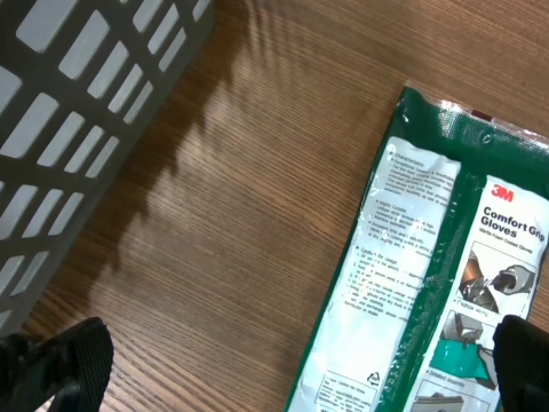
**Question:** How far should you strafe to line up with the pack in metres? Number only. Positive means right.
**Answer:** +0.096

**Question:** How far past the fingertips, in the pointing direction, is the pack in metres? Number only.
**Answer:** 0.128

